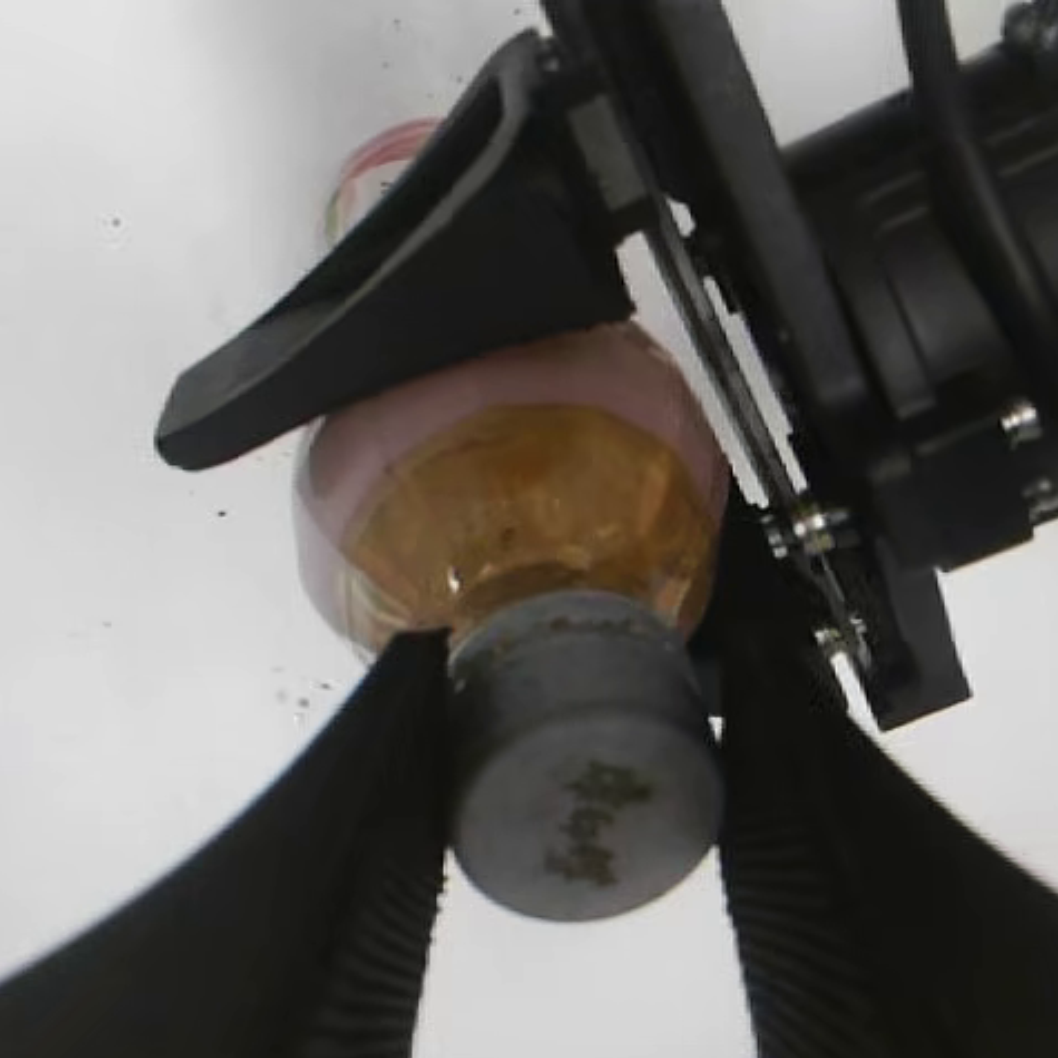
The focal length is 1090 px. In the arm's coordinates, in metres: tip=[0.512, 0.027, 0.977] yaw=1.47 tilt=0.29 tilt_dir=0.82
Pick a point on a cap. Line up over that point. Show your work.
Cap: at (584, 791)
Spot straight below the gripper: (589, 721)
Error right in the picture ≈ -0.004 m
Error up in the picture ≈ 0.008 m (measured in the arm's xy plane; from this camera angle, the point appears below the landing spot)
Picture right, in the arm's axes = (cos(yaw), sin(yaw)) = (cos(1.47), sin(1.47)) = (0.101, 0.995)
Picture up, in the arm's axes = (-sin(yaw), cos(yaw)) = (-0.995, 0.101)
Move = error right · picture right + error up · picture up = -0.004 · (0.101, 0.995) + 0.008 · (-0.995, 0.101) = (-0.008, -0.003) m
Goal = tip + move = (0.512, 0.027) + (-0.008, -0.003) = (0.504, 0.024) m
Distance to move = √((-0.008)² + (-0.003)²) = 0.009 m
Already lined up (within 0.02 m)? 0.009 < 0.02, so yes
